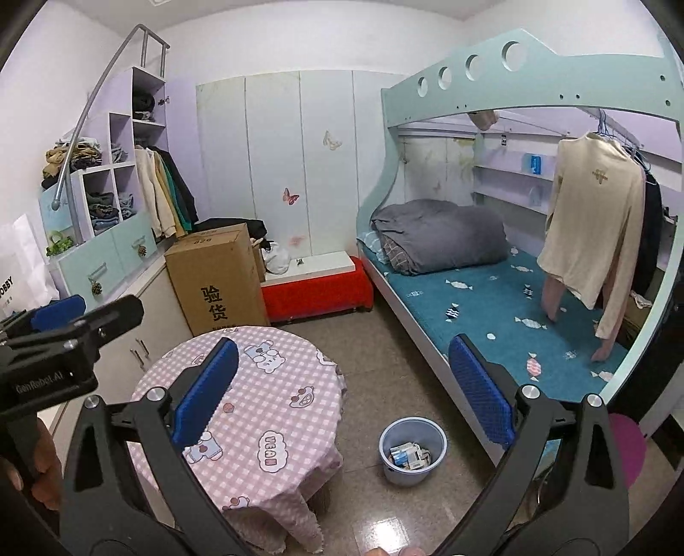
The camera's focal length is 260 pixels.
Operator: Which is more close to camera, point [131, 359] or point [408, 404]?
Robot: point [131, 359]
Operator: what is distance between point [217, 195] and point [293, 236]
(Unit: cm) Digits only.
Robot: 67
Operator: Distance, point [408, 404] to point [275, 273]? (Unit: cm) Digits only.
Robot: 123
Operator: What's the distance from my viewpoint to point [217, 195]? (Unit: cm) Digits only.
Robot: 175
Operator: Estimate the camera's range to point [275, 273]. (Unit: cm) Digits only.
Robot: 184
